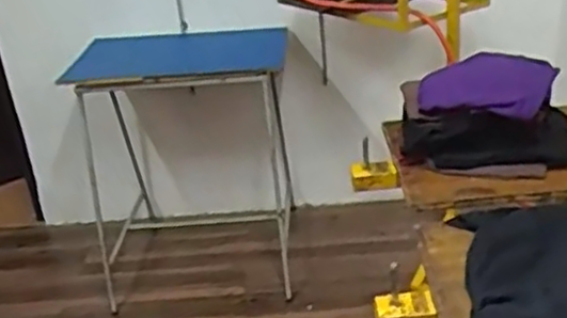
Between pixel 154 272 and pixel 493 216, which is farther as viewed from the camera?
pixel 154 272

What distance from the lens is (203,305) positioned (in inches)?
106.25

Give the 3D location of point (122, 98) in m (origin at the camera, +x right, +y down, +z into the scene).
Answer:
(-0.538, -0.203, 2.641)

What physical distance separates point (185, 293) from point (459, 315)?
177.3 cm

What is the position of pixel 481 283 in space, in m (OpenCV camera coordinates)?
(0.302, 0.191, 1.150)

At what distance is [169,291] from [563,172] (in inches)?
65.42

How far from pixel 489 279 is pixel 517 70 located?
553 mm

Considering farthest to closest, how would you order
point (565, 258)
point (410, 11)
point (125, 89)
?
point (125, 89) > point (410, 11) > point (565, 258)

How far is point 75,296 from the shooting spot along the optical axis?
2758 millimetres

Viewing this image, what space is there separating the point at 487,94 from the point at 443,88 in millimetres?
100

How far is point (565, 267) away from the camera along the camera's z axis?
117.7cm

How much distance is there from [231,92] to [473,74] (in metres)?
1.20

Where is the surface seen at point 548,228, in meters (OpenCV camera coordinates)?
(0.464, 0.123, 1.308)

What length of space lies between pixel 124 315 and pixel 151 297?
0.15 m

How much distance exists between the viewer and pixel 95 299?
272.5cm

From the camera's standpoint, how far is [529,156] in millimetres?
1528

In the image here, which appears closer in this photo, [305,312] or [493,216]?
[493,216]

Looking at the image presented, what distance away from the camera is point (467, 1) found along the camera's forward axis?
2521 millimetres

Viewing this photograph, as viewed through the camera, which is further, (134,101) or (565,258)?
(134,101)

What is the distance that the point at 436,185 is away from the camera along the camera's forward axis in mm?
1528

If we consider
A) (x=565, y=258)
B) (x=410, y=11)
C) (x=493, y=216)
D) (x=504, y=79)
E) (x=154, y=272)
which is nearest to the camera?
(x=565, y=258)

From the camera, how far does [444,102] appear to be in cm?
149.4

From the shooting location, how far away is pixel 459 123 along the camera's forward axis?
149.8cm
